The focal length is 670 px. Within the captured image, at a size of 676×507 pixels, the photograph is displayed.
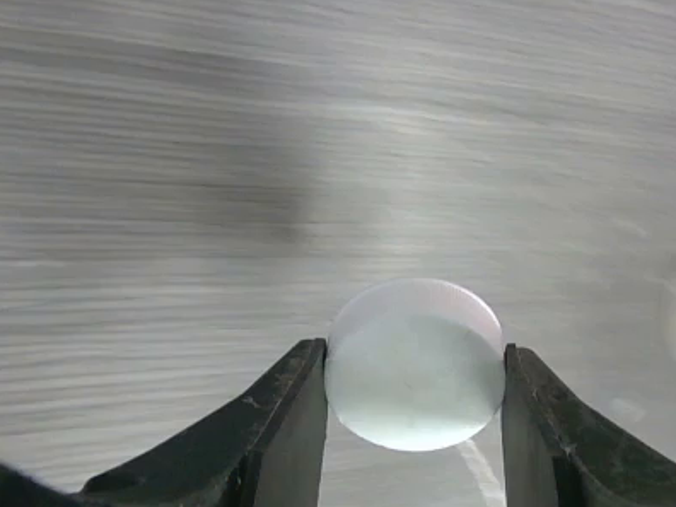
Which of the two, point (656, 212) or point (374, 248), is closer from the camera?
point (374, 248)

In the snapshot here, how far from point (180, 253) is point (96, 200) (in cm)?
2.4

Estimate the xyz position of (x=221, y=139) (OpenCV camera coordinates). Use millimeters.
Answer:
(-28, -28, 169)

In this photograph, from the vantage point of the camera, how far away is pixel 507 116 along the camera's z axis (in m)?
0.19

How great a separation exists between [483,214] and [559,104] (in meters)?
0.04

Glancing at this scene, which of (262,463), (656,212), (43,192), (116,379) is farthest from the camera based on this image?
(656,212)

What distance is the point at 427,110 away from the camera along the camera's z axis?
182 mm

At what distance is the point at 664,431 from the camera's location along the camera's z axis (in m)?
0.27

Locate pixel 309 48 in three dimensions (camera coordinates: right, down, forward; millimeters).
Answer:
(-6, -50, 167)

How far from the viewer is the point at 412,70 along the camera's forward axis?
177mm

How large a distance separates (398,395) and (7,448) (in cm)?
11.2

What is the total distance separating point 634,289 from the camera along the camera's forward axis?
23.4 cm

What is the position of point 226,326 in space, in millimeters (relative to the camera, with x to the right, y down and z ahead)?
(-30, 20, 189)

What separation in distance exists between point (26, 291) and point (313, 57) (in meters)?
0.09

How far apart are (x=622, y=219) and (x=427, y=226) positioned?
0.242 feet

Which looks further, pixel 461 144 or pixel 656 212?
pixel 656 212

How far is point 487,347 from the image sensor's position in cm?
13.0

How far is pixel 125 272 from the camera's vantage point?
175mm

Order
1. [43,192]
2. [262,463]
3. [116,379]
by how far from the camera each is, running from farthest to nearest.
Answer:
[116,379], [43,192], [262,463]

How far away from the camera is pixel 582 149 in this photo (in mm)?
203

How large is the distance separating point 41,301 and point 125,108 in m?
0.05

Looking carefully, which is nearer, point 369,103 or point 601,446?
point 601,446

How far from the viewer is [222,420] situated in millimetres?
97
